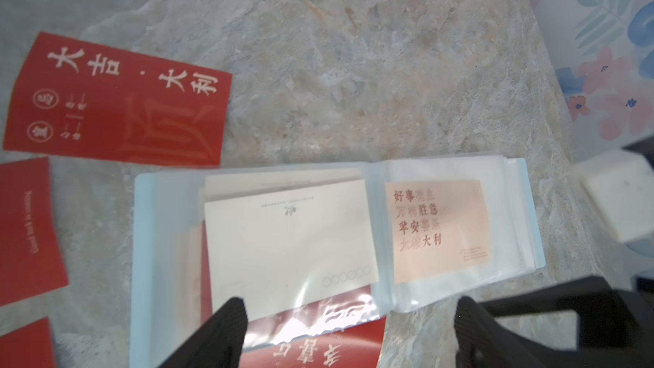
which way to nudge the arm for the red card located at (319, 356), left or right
left
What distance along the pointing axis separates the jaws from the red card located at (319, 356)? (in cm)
7.1 centimeters
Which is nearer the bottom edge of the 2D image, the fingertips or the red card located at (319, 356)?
the red card located at (319, 356)
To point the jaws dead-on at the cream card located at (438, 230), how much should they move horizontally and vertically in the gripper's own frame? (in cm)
9.6 centimeters right; 10.2 centimeters down
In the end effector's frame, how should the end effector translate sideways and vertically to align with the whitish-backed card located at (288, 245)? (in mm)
55 millimeters left; 73 millimeters down
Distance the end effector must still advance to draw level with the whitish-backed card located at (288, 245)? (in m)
0.106 meters
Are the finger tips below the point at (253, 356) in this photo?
no
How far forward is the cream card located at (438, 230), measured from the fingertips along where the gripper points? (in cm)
15.7 centimeters
